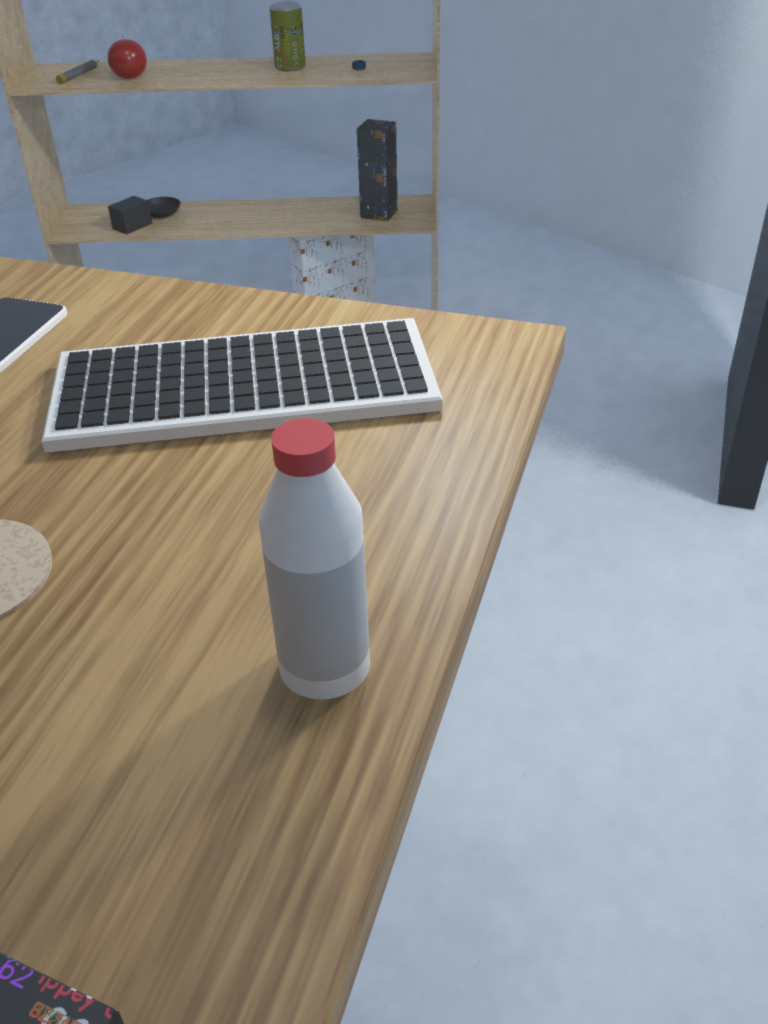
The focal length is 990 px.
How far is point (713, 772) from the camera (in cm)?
147.2
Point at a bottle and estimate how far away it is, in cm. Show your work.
Pixel: (314, 564)
Edge pixels: (264, 561), (364, 555)
Size in pixels = sqrt((364 - 264)**2 + (561 - 555)**2) = 100 px
Actual size ~ 5.1 cm
Depth = focal length * actual size / size in pixels = 990 * 5.1 / 100 = 50.5 cm
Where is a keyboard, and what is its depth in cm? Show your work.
Pixel: (238, 384)
Edge pixels: (50, 402), (428, 363)
Size in pixels = sqrt((428 - 50)**2 + (402 - 363)**2) = 380 px
Actual size ~ 29.8 cm
Depth = focal length * actual size / size in pixels = 990 * 29.8 / 380 = 77.6 cm
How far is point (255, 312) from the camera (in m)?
0.900
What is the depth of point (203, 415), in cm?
74.7
